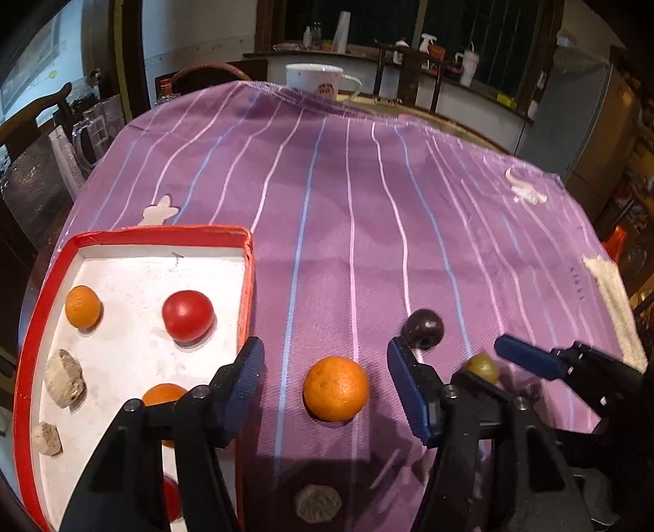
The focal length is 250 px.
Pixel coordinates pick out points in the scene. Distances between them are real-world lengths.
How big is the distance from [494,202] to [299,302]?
0.32 m

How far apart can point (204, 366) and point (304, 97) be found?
415 mm

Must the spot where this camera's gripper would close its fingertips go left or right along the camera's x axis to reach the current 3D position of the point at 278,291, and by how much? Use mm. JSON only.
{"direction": "left", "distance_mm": 33}

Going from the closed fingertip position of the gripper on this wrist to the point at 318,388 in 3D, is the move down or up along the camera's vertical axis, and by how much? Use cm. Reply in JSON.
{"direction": "down", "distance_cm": 2.1}

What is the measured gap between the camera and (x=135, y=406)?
60mm

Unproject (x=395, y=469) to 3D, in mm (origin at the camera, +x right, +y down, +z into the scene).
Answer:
(40, 112, 110)

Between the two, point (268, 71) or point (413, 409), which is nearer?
point (413, 409)

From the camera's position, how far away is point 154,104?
1.10m

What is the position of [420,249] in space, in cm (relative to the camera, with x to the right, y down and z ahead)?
(8.4, -2.3, 21.2)

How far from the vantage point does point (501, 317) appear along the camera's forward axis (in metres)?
0.18

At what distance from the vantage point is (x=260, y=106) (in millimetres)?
328

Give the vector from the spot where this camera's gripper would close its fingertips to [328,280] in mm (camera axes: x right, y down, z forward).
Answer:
(2, -31, 52)

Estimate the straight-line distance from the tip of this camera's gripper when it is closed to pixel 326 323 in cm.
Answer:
3.3

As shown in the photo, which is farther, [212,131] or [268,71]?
[268,71]

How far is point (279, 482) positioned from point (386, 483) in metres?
0.06

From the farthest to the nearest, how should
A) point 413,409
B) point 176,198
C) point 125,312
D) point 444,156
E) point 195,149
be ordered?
1. point 444,156
2. point 195,149
3. point 176,198
4. point 125,312
5. point 413,409

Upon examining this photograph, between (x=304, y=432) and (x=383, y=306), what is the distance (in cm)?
10.1

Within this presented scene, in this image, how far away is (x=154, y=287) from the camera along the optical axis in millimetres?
162

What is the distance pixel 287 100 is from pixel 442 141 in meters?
0.30

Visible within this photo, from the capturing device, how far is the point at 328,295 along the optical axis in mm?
176

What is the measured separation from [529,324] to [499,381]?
0.08 meters

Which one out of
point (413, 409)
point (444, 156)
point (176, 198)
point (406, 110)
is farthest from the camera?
point (406, 110)

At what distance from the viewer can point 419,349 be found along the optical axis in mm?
158

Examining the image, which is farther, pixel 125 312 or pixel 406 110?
pixel 406 110

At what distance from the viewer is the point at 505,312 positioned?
182 mm

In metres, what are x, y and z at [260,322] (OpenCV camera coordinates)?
(-0.042, 0.030, 0.158)

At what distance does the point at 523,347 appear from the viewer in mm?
123
